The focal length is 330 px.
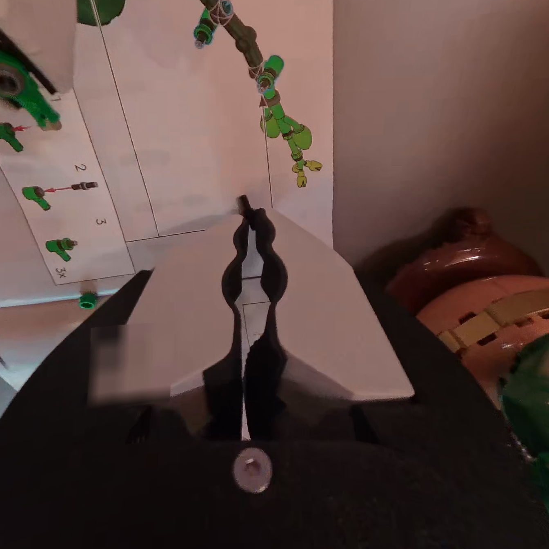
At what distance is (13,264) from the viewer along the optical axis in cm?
14.1

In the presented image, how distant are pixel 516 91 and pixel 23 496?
18.4 cm

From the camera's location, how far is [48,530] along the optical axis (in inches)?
1.78

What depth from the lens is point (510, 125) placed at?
0.13 meters

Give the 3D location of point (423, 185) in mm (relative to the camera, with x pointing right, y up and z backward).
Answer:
(65, 40, -144)

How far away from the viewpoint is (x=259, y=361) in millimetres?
178

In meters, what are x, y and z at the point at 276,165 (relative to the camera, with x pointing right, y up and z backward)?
(0.000, 0.046, -0.132)

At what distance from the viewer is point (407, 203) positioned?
0.15 meters

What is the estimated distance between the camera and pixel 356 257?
16.1cm

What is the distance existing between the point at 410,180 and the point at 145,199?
11.4 cm

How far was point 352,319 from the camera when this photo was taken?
0.08m

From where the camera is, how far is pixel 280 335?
0.08 m

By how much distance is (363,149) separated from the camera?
132mm

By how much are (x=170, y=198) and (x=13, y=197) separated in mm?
63

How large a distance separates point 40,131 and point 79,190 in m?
0.03

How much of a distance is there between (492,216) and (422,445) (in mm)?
135

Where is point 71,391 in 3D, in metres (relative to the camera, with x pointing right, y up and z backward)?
(-0.040, -0.022, -0.064)

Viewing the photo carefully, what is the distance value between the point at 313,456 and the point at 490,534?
0.02 meters
